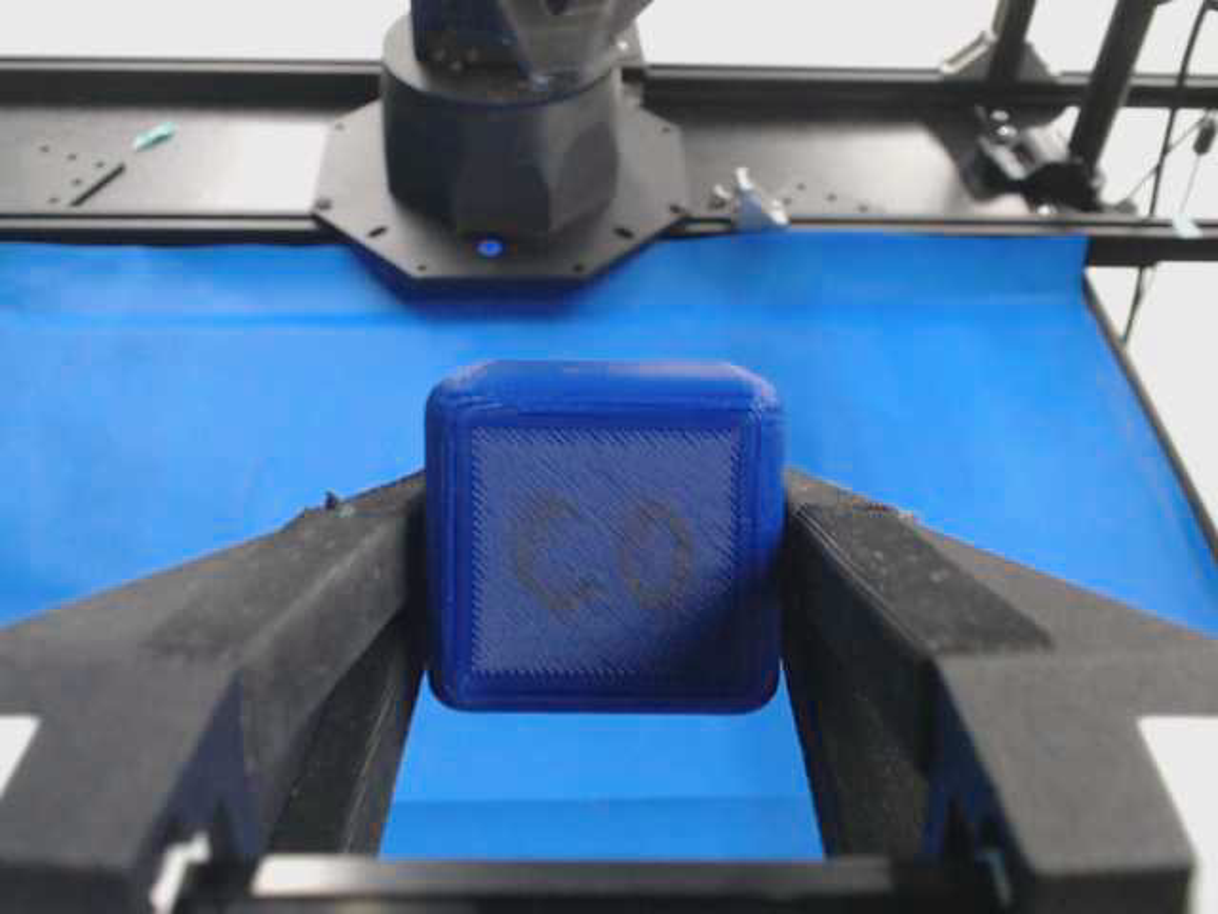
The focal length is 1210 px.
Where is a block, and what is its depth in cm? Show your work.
Position in the image: (604, 562)
Endpoints: (427, 537), (781, 537)
Size in pixels = 781 - 427 = 354 px
True size: about 4.1 cm
Distance = focal length * true size / size in pixels = 1210 * 4.1 / 354 = 14.0 cm
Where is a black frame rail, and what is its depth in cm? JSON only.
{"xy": [193, 88], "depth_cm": 75.6}
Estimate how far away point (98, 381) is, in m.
0.569
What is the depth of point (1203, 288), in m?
0.656
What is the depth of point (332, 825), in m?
0.126
